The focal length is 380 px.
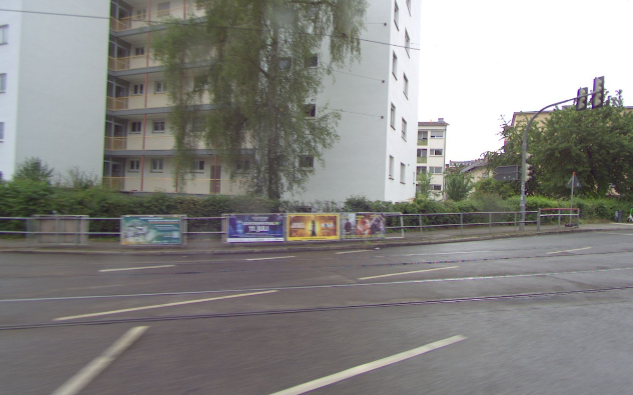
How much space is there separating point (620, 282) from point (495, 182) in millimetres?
36504

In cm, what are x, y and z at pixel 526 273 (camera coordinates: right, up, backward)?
(409, -142, -749)

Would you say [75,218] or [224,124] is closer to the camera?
[75,218]

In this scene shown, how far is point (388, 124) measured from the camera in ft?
67.6

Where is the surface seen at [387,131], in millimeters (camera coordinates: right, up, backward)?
(3808, 3412, -20508)

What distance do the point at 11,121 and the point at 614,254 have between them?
92.5 ft

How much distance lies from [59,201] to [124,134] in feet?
50.3

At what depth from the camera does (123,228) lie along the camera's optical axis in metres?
12.0

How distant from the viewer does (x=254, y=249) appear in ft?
39.9

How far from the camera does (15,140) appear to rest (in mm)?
21555

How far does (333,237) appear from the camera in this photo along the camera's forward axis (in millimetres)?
13294

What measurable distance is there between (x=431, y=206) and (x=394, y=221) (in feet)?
7.92

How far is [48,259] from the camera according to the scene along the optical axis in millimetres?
9226

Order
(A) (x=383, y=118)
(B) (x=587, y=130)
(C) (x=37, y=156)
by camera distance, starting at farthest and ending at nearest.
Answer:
(B) (x=587, y=130) > (C) (x=37, y=156) > (A) (x=383, y=118)

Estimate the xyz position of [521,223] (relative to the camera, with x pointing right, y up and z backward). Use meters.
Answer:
(10.65, -1.30, -19.90)

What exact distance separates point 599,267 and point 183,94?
14152 millimetres

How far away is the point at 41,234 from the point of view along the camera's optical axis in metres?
12.5

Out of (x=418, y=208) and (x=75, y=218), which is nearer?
(x=75, y=218)

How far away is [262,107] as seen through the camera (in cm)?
1452

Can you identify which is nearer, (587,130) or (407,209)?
(407,209)

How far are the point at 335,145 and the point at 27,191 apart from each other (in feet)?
45.7

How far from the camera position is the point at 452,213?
1898cm

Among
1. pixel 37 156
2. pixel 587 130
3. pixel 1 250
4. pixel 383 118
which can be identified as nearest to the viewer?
pixel 1 250
